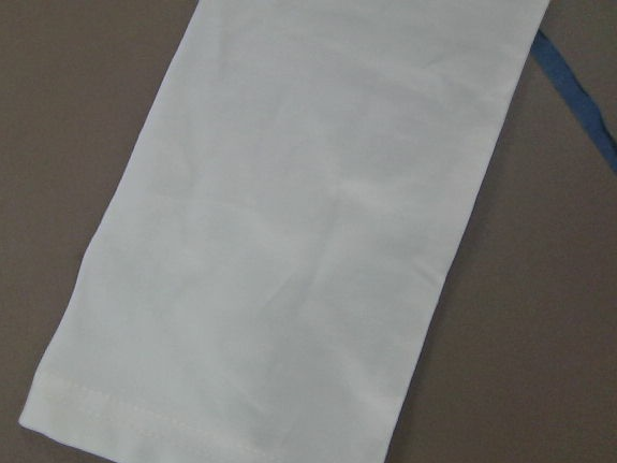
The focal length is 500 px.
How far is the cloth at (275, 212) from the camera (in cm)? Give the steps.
Real size ≈ 12.5 cm
Edge pixels: (130, 161), (446, 273)
Size in the image = √((446 - 130)² + (273 - 161)²) = 335 px
Distance = focal length × real size / size in the image = 500 × 12.5 / 335 = 18.7 cm
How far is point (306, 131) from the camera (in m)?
0.192
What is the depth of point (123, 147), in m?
0.194
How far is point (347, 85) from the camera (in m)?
0.196
